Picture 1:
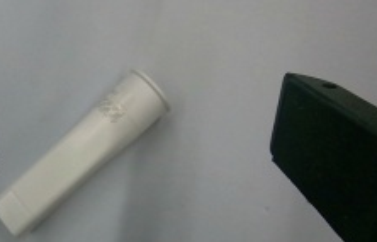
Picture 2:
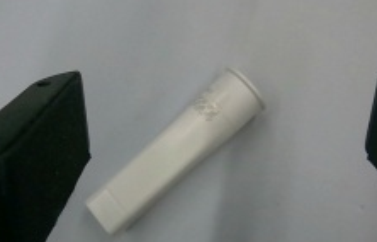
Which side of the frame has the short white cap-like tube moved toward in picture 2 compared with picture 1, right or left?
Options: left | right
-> right
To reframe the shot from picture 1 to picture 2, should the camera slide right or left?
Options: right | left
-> left
